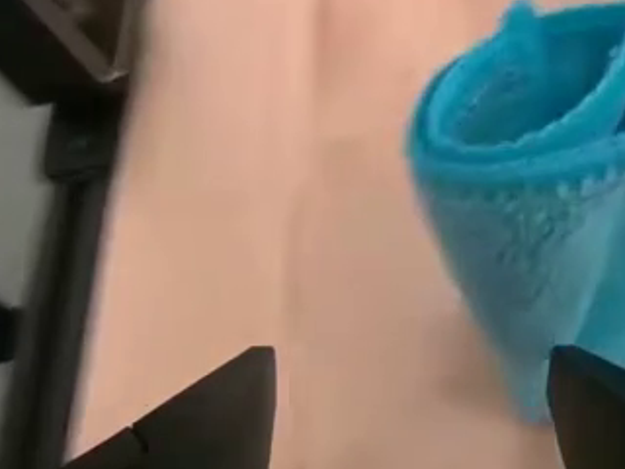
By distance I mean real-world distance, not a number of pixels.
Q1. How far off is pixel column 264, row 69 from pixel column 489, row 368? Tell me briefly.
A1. Estimated: 0.109 meters.

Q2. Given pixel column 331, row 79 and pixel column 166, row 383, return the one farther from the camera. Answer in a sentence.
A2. I'd go with pixel column 331, row 79.

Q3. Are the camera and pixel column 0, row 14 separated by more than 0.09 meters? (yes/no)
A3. Yes

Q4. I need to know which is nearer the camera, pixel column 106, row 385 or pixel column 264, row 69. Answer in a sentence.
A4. Pretty sure it's pixel column 106, row 385.

